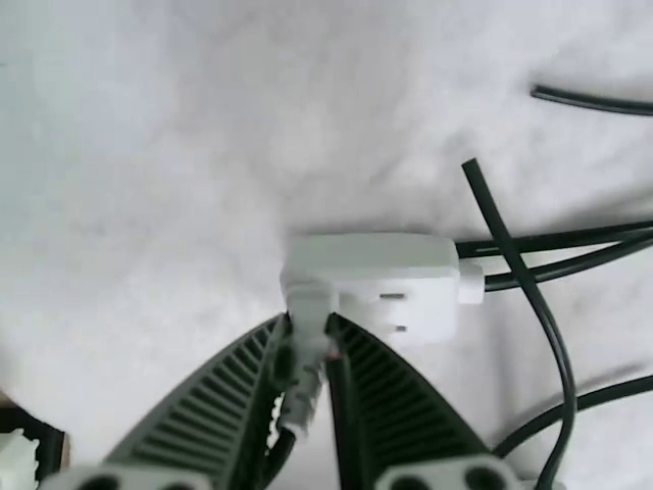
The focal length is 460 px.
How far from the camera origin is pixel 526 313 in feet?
0.415

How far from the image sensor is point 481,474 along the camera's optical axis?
0.249ft

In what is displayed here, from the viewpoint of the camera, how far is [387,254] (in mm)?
123

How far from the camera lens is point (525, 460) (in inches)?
5.93

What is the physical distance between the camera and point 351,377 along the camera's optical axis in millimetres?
102

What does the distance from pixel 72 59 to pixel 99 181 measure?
0.032 m

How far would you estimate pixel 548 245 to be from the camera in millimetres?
117

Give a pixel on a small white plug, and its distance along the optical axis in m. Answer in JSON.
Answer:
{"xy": [303, 306], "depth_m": 0.122}

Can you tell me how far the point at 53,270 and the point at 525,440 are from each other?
0.160 meters

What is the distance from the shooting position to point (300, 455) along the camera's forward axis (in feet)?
0.556

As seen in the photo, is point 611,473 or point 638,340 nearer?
point 638,340

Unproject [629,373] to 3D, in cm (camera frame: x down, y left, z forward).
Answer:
(3.6, -8.5, 12.9)

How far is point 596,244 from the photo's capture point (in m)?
0.115

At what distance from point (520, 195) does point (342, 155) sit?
4.5 centimetres

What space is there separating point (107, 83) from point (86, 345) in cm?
9.3

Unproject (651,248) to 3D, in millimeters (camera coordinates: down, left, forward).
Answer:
(1, -79, 112)

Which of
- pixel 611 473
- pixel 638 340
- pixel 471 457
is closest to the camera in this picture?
pixel 471 457

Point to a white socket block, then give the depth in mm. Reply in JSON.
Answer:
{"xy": [373, 274], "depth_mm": 123}

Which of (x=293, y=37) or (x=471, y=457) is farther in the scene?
(x=293, y=37)
